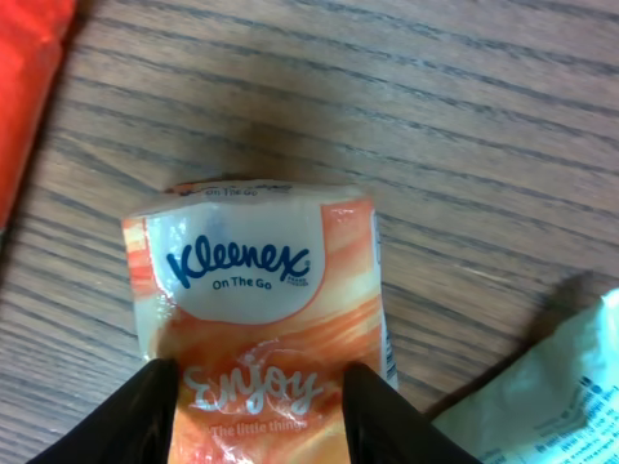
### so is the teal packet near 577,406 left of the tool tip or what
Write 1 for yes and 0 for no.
0

